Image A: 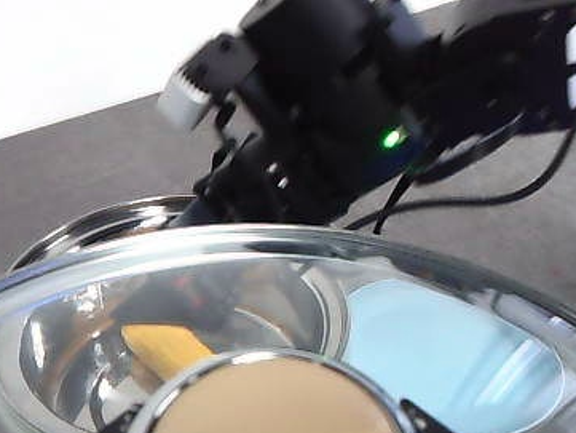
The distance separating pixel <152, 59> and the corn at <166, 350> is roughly 805 millimetres.
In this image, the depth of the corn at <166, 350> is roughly 192 millimetres.
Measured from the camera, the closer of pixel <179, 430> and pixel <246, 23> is pixel <179, 430>.
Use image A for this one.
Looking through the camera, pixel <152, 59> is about 949 millimetres away.
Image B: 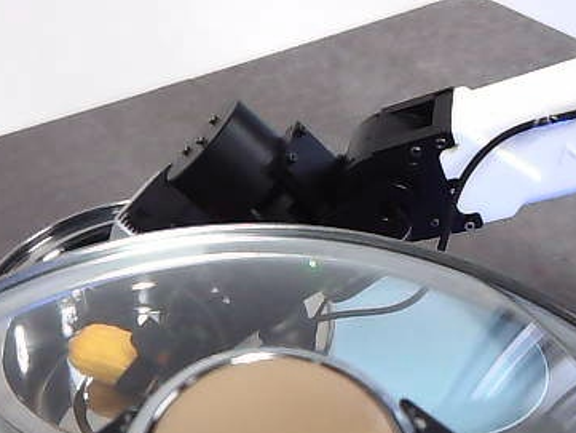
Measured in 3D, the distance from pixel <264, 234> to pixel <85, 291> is 51 millimetres.
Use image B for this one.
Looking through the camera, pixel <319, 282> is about 194 millimetres away.
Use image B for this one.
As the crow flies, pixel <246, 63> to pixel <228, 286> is 881 millimetres.
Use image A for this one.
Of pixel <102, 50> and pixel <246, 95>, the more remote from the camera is pixel <102, 50>.
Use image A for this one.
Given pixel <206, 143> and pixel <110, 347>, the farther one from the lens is pixel <206, 143>.
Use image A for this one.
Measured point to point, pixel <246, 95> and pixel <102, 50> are 602 millimetres apart.
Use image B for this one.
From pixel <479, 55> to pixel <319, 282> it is 958 millimetres.
